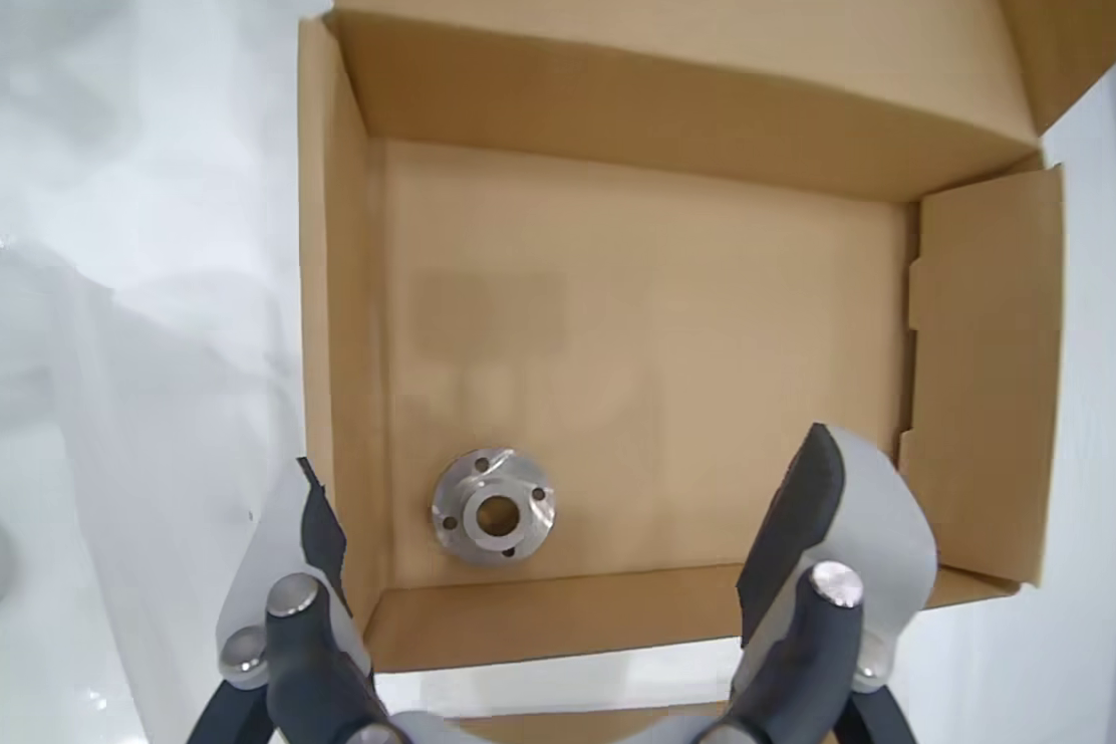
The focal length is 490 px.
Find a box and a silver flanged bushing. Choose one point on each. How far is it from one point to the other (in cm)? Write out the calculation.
Box: at (661, 177), depth ~ 23.9 cm
Silver flanged bushing: at (492, 504), depth ~ 22.2 cm
Offset in the image plane ~ 18.0 cm
Depth offset = 23.9 - 22.2 = 1.7 cm
Total distance = sqrt(offset in the image plane**2 + depth offset**2) = sqrt(18.0**2 + 1.7**2) = 18.1 cm
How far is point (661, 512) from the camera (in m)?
0.249
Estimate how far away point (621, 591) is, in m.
0.226
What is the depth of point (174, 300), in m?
0.202
